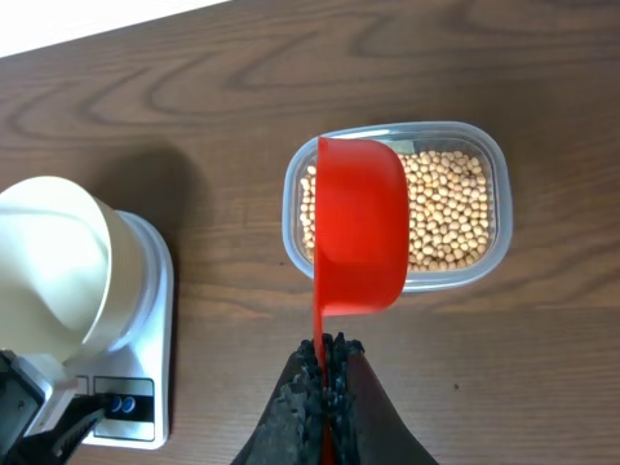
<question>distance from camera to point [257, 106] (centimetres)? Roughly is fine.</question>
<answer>About 43 cm</answer>
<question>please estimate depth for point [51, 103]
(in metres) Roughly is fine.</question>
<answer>About 0.52 m</answer>
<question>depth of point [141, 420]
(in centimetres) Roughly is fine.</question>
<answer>About 38 cm</answer>
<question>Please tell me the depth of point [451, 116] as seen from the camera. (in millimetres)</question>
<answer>About 373 mm</answer>
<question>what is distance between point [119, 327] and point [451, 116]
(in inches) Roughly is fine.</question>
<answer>About 13 in</answer>
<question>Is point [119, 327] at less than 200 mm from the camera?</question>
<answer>No</answer>
